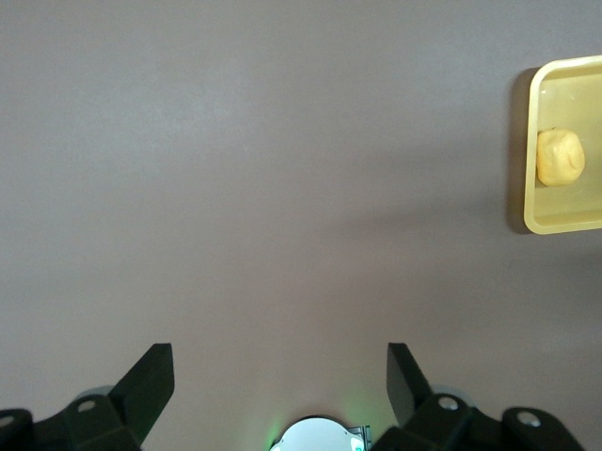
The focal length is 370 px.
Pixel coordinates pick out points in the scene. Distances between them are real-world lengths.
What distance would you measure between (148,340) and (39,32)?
0.517 m

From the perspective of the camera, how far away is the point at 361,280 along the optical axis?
0.619 meters

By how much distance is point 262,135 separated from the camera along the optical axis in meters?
0.569

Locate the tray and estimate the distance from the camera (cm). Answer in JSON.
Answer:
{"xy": [532, 140], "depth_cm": 54.6}

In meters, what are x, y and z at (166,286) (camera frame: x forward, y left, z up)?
(0.625, 0.237, -0.097)

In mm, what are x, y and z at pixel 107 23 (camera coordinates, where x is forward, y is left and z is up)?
(535, 291, 305)

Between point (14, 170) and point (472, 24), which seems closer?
point (472, 24)

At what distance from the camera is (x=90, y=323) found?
0.643m

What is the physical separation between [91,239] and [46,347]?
9.06 inches

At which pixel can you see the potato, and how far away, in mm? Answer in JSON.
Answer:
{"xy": [559, 157], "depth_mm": 533}

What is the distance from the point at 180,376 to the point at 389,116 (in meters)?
0.580

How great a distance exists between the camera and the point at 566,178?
1.772ft

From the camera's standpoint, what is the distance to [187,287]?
62.5 cm

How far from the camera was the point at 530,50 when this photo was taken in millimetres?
539

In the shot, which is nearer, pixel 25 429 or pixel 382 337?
pixel 25 429

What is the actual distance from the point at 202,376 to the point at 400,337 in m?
0.364

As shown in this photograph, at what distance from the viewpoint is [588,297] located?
62.0 centimetres

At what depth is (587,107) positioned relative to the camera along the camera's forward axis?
0.558 meters

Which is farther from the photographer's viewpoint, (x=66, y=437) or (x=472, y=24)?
(x=472, y=24)
